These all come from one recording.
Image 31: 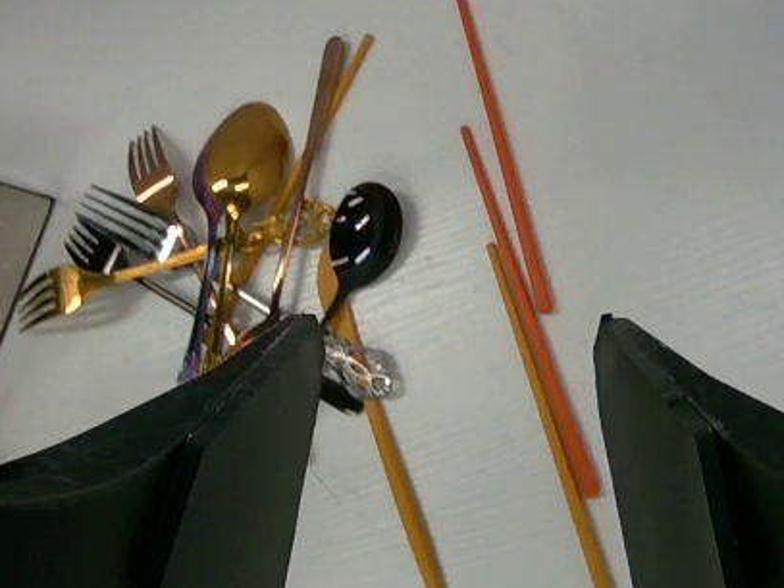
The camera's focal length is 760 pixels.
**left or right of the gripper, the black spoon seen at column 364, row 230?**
Left.

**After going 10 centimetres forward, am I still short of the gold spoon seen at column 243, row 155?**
Yes.

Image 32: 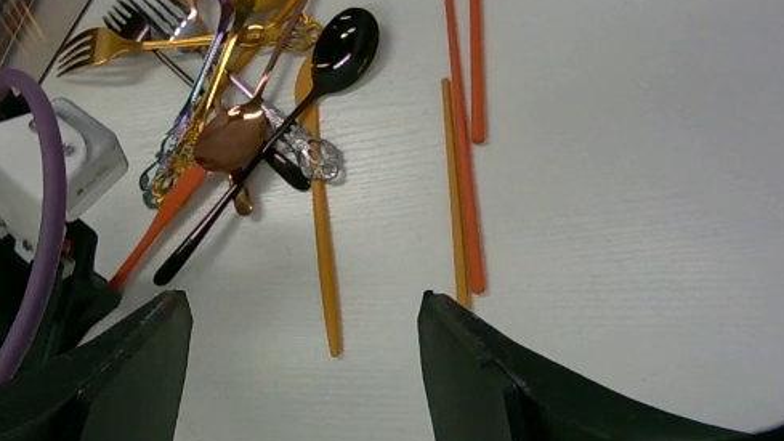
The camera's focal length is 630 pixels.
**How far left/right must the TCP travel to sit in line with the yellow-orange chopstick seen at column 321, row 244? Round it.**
1 centimetre right.

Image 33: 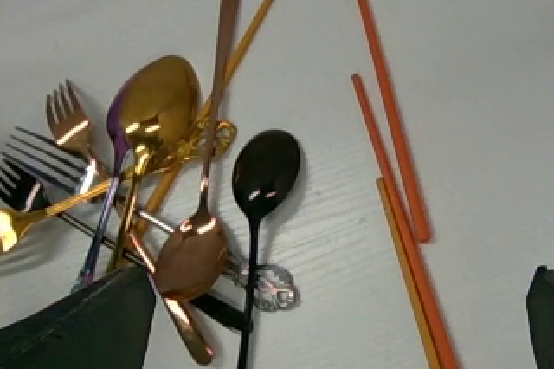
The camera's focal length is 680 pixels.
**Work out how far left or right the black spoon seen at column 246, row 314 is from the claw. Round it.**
5 centimetres left.

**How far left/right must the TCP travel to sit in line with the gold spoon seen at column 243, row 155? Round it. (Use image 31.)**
11 centimetres left.

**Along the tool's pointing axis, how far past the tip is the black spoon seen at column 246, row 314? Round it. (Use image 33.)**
11 centimetres.

